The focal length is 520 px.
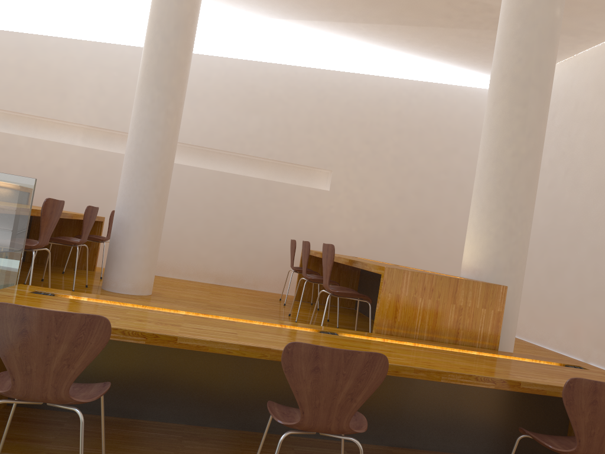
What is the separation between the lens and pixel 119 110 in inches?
247

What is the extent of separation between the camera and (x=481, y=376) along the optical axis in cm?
223

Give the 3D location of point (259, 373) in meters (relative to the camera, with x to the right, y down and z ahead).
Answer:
(-0.23, 0.79, 2.81)

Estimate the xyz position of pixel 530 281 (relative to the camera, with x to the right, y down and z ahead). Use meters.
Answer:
(2.57, 0.61, 5.89)

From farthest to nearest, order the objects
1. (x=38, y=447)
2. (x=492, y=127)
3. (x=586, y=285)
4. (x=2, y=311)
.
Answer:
(x=586, y=285)
(x=492, y=127)
(x=38, y=447)
(x=2, y=311)

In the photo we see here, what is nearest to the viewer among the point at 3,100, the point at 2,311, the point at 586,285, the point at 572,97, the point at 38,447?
the point at 2,311

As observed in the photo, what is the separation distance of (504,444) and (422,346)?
817 mm

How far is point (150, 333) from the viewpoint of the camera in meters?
2.03

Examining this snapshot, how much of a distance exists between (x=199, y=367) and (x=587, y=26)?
4.83 metres

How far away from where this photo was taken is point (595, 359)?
472 centimetres

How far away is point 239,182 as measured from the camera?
6.49 meters

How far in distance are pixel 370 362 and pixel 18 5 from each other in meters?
6.48

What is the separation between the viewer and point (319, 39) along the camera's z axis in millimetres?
6587

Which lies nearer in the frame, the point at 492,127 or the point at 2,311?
the point at 2,311

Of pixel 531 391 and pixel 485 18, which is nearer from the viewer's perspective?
pixel 531 391

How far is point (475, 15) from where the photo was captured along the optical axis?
17.2 feet

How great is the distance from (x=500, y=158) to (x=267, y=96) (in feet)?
11.9

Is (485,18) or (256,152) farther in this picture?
(256,152)

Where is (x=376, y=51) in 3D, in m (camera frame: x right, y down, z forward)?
(0.94, -2.24, 6.67)

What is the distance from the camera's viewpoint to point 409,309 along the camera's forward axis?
3000mm

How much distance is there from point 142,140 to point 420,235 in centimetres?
383

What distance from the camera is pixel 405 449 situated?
9.55 ft

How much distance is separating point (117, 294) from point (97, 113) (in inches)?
112
